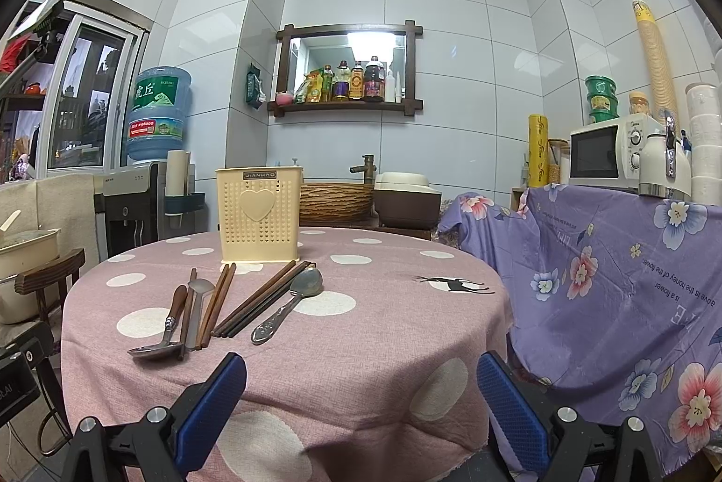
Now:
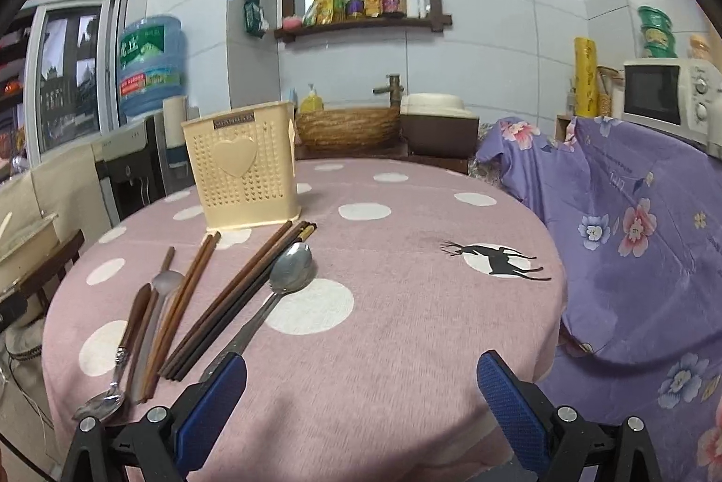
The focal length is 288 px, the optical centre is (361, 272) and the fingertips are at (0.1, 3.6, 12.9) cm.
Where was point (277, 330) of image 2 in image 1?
[303, 313]
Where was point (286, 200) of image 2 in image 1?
[292, 245]
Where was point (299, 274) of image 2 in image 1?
[314, 286]
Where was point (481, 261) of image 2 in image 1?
[442, 285]
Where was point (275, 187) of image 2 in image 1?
[285, 233]
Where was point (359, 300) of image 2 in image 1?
[359, 301]
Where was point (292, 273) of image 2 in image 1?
[309, 284]
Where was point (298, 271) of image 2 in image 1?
[313, 284]
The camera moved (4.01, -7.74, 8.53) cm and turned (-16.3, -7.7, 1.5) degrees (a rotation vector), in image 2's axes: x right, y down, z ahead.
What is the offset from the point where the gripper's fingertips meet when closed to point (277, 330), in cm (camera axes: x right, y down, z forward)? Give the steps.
Same point in image 1: (303, 313)
Lens distortion: small
Corrected for the turn = (303, 313) rotated by (16.3, 7.7, -1.5) degrees = (343, 231)
Disparity in y = 231 - 330 = -99 px
Pixels from centre = 231 - 272 = -41 px
Depth = (focal length * move down - pixels from centre * move ahead) / disparity = (288 * (-7.74) - (-41) * 8.53) / (-99) = (-2229.12 - (-349.73)) / (-99) = -1879.39 / (-99) = 19.0 cm
Right of the camera ~ -5.8 cm
Down from the camera ~ 4.1 cm
Offset = (right, down, depth) - fingertips = (-5.8, 4.1, 19.0) - (0.1, 3.6, 12.9) = (-5.9, 0.5, 6.1) cm
If I closed now, would that point be between the fingertips? no
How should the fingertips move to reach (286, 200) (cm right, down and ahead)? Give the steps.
Same point in image 1: (292, 245)
Lens distortion: small
Corrected for the turn = (292, 245) rotated by (16.3, 7.7, -1.5) degrees = (327, 161)
Disparity in x = 327 - 286 = 41 px
Pixels from centre = 327 - 361 = -34 px
Depth = (focal length * move right - pixels from centre * move ahead) / disparity = (288 * 4.01 - (-34) * 8.53) / 41 = (1154.88 - (-290.02)) / 41 = 1444.9 / 41 = 35.2 cm
Right of the camera ~ -9.5 cm
Down from the camera ~ -9.1 cm
Offset = (right, down, depth) - fingertips = (-9.5, -9.1, 35.2) - (0.1, 3.6, 12.9) = (-9.6, -12.7, 22.3) cm
If I closed now, would that point be between the fingertips? no
